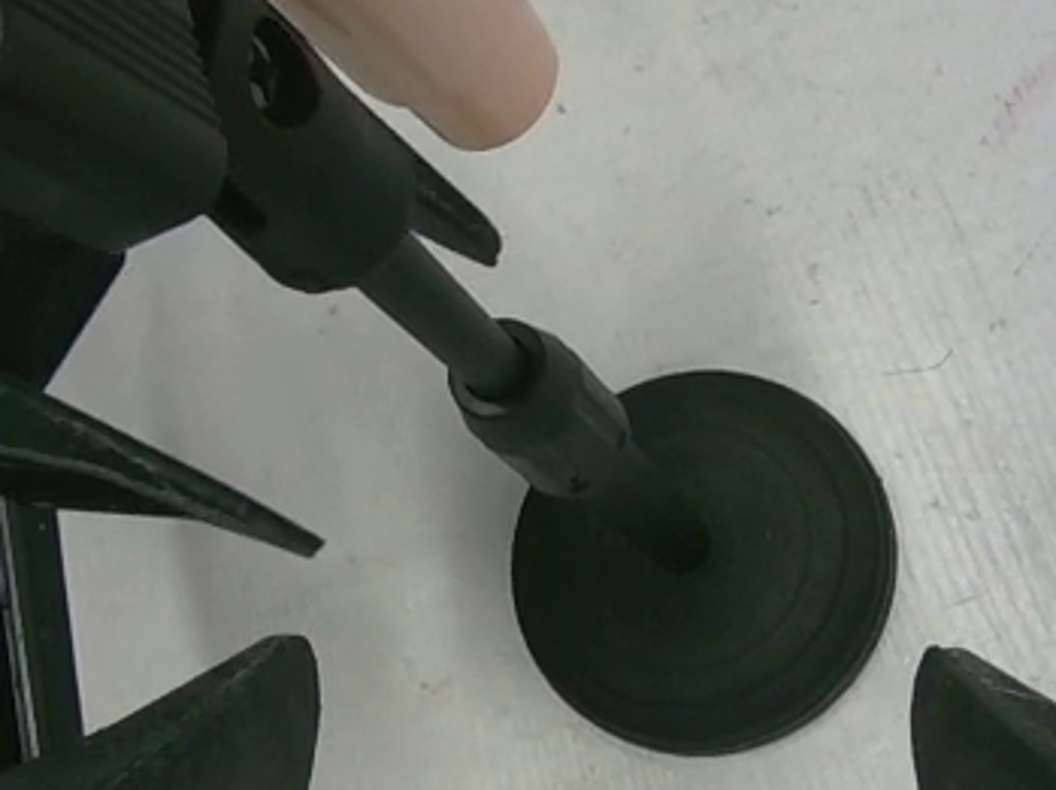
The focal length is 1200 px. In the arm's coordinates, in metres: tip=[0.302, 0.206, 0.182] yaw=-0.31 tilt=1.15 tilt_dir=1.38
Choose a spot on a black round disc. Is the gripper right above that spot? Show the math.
Black round disc: pixel (697, 664)
Going straight down, the gripper lands at: (808, 771)
Gap right in the picture ≈ -0.028 m
Gap up in the picture ≈ 0.029 m
Picture right, in the arm's axes = (cos(yaw), sin(yaw)) = (cos(-0.31), sin(-0.31)) = (0.952, -0.305)
Picture up, in the arm's axes = (-sin(yaw), cos(yaw)) = (0.305, 0.952)
Move = gap right × picture right + gap up × picture up = -0.028 × (0.952, -0.305) + 0.029 × (0.305, 0.952) = (-0.018, 0.036) m
Goal = tip + move = (0.302, 0.206) + (-0.018, 0.036) = (0.284, 0.242) m
Distance to move = √((-0.018)² + 0.036²) = 0.040 m
Lined up (within 0.02 m)? 0.040 ≥ 0.02, so no
